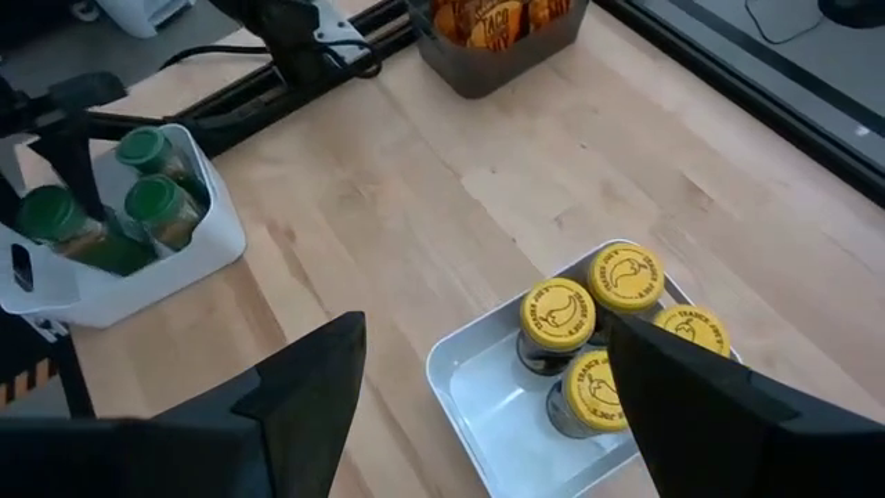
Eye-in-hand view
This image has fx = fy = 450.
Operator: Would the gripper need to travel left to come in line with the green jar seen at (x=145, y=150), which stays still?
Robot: yes
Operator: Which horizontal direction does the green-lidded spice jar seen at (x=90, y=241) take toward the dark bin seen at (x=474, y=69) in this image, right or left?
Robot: right
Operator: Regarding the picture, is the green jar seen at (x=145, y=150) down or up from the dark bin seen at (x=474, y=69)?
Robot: down
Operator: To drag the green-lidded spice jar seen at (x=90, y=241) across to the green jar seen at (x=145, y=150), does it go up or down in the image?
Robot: up
